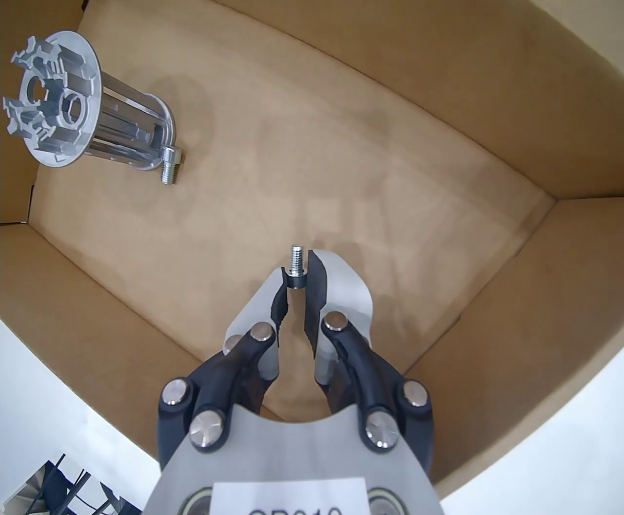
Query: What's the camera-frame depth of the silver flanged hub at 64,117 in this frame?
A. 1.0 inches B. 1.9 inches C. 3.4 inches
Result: C. 3.4 inches
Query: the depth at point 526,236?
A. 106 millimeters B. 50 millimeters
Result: A. 106 millimeters
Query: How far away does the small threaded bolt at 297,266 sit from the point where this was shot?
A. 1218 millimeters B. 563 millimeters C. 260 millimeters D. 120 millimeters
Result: D. 120 millimeters
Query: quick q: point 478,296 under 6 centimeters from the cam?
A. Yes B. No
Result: B. No
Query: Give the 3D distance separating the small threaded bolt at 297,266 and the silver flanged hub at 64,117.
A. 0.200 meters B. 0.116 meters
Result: B. 0.116 meters
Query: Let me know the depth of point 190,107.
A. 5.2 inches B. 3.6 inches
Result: A. 5.2 inches
